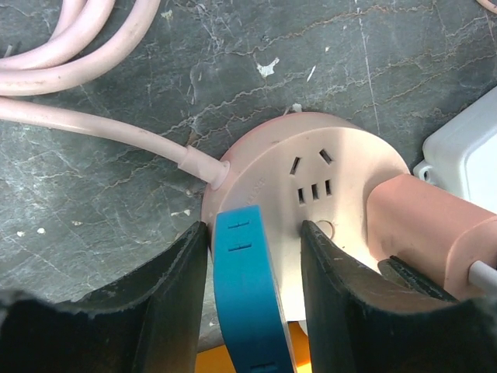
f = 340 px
the white adapter near [467, 166] L/R = Right
